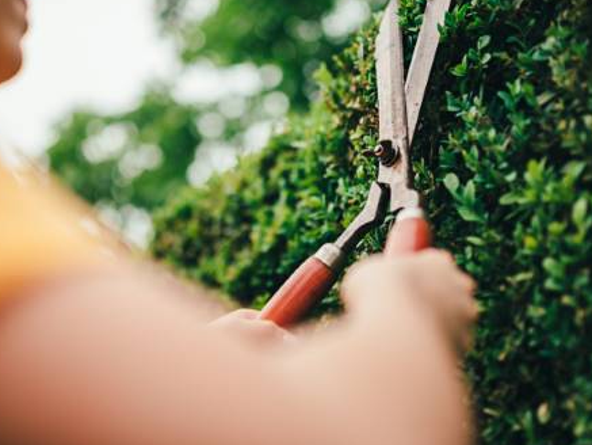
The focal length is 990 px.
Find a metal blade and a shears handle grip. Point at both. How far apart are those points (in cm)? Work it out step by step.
Metal blade: pixel (394, 111), depth ~ 103.8 cm
Shears handle grip: pixel (300, 293), depth ~ 98.7 cm
Gap across the image ~ 21.0 cm
Depth gap = 103.8 - 98.7 = 5.1 cm
Distance = sqrt(gap across the image**2 + depth gap**2) = sqrt(21.0**2 + 5.1**2) = 21.6 cm
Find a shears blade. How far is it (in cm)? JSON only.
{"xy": [427, 42], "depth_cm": 106.1}
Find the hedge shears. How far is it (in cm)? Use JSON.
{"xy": [388, 155], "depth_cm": 101.3}
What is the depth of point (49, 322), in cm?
58.4
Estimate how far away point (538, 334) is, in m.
0.898
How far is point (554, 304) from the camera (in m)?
0.871
